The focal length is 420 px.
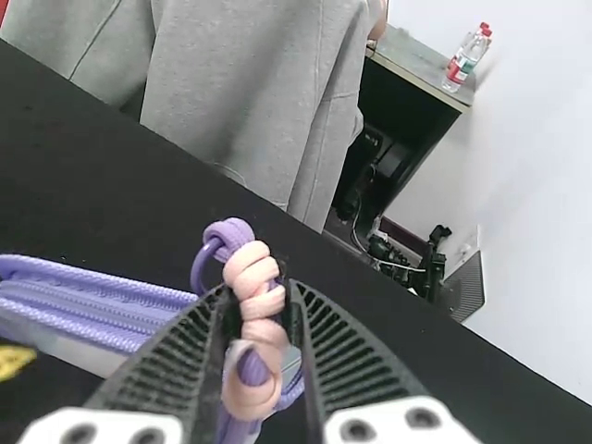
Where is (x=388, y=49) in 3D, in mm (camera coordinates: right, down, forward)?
(331, -564, 1439)

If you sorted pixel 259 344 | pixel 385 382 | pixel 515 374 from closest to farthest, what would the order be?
pixel 385 382 < pixel 259 344 < pixel 515 374

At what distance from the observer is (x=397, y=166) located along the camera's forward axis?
161.4 cm

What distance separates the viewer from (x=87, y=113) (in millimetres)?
495

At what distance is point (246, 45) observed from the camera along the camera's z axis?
23.97 inches

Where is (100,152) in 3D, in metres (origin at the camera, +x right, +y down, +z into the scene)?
(-0.207, -0.068, 0.458)

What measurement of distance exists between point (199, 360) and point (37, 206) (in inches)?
13.96

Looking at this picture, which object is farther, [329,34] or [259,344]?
[329,34]

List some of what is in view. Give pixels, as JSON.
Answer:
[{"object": "knotted cord", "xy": [254, 277]}, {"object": "pouch", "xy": [83, 296]}]

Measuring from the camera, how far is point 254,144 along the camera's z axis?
26.92 inches

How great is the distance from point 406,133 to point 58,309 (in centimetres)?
149.5

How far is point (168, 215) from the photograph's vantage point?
1.403ft

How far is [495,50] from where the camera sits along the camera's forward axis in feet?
4.53

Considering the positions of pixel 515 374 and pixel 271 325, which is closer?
pixel 271 325

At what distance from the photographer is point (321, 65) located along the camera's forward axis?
62.4 centimetres

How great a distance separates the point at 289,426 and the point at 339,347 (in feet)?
0.84

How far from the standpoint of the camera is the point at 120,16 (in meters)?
0.64

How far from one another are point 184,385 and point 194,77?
1.985 feet
